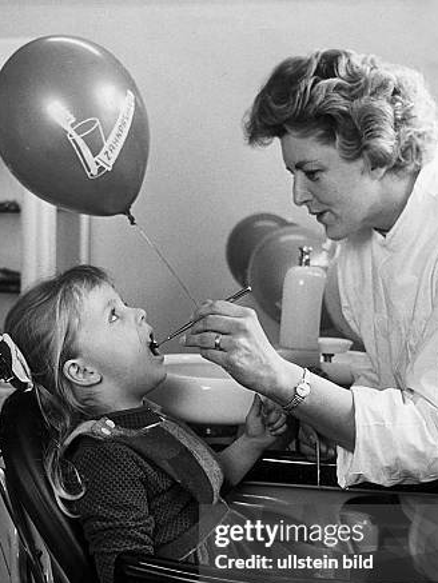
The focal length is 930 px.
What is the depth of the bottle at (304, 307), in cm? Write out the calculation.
Endpoints: (307, 246), (299, 364)
Physical size ≈ 16.5 cm
Size in the image = √((307 − 299)² + (364 − 246)²) = 118 px
Depth = focal length × physical size ÷ size in the image = 930 × 16.5 ÷ 118 = 130.0 cm
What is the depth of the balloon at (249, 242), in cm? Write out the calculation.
Endpoints: (279, 215), (235, 280)
Physical size ≈ 10.6 cm
Size in the image = √((279 − 235)² + (280 − 215)²) = 78 px
Depth = focal length × physical size ÷ size in the image = 930 × 10.6 ÷ 78 = 126.4 cm
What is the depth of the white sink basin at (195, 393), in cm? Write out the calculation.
Endpoints: (163, 364), (254, 398)
Physical size ≈ 13.2 cm
Size in the image = √((254 − 163)² + (398 − 364)²) = 97 px
Depth = focal length × physical size ÷ size in the image = 930 × 13.2 ÷ 97 = 126.6 cm
